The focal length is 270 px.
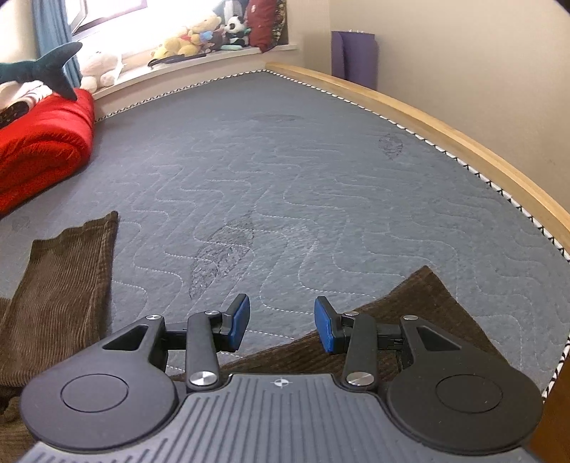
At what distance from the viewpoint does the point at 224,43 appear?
106.3cm

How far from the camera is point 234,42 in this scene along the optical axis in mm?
1068

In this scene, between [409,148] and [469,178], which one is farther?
[409,148]

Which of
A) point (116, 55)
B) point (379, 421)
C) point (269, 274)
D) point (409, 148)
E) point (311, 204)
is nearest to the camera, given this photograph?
point (379, 421)

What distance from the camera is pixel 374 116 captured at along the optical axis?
607 mm

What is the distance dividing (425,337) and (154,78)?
50.64 inches

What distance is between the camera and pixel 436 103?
2.568ft

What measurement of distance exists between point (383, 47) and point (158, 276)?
1173 mm

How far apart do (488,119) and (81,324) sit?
3.638ft

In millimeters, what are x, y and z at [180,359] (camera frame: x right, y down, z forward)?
(-89, 105, 202)

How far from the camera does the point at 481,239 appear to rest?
292 mm

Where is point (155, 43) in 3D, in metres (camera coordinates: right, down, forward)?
(-0.726, -1.102, 1.076)

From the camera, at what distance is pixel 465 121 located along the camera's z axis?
2.323 ft

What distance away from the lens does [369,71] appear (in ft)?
2.980

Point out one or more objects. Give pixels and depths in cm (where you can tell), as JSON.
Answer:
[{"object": "wooden bed rail", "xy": [442, 129], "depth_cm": 48.4}, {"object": "red blanket", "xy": [43, 146]}, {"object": "plush shark", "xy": [46, 67]}]

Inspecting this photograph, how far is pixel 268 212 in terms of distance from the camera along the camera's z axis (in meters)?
0.367

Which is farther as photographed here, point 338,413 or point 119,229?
point 119,229

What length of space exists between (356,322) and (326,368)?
0.438 ft
